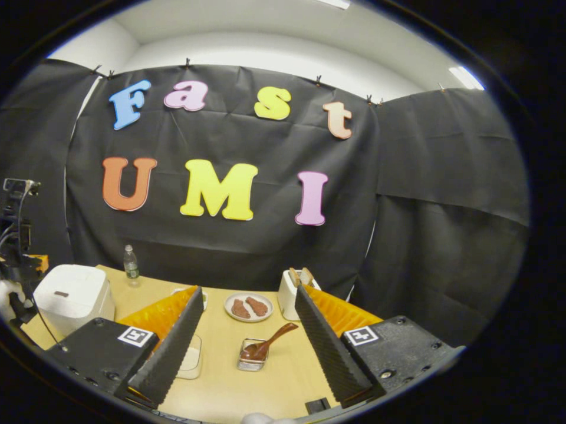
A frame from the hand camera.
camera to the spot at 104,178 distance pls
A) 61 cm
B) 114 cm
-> A)
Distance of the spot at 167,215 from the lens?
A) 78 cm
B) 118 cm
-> A)
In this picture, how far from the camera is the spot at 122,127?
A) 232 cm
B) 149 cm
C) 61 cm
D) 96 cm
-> C)
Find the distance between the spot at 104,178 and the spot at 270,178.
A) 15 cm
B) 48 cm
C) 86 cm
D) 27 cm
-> C)
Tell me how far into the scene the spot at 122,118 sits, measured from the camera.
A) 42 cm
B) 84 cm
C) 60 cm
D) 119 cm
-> C)
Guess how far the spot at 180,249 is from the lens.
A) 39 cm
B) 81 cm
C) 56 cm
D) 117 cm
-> B)
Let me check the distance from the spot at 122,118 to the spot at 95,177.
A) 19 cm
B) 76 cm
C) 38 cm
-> C)
